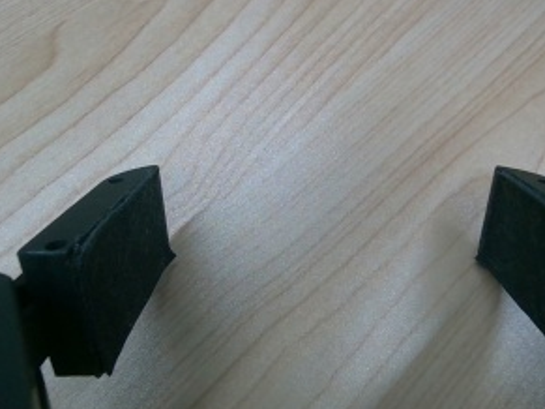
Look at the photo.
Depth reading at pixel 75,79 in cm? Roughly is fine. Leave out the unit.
13
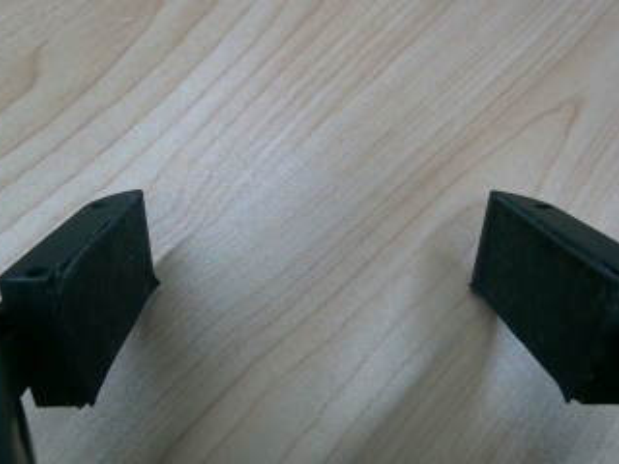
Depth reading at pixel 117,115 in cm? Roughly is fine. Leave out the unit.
12
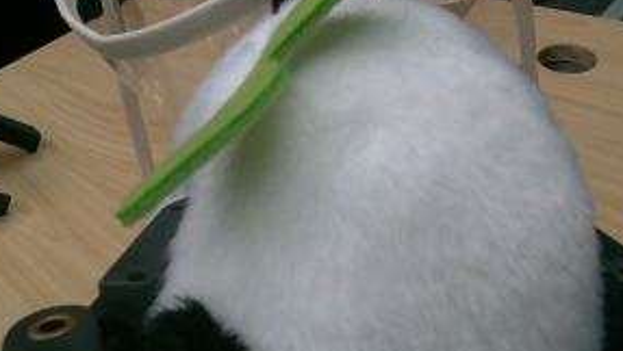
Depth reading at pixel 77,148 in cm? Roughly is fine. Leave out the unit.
43
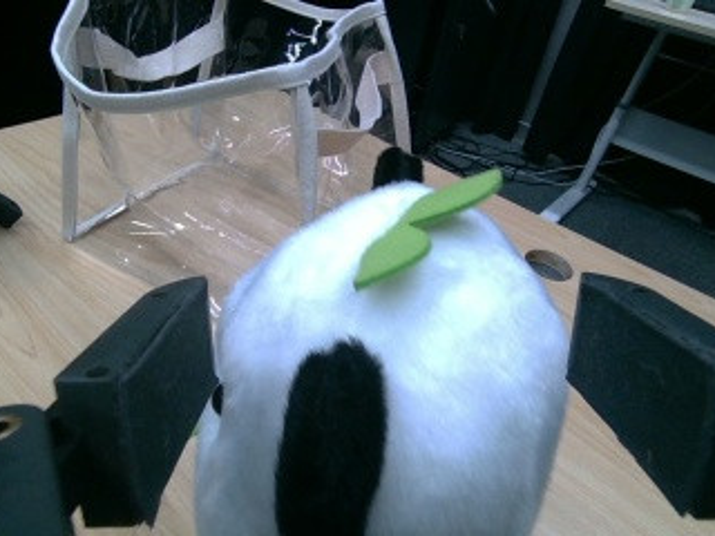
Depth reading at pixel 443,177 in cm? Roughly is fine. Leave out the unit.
61
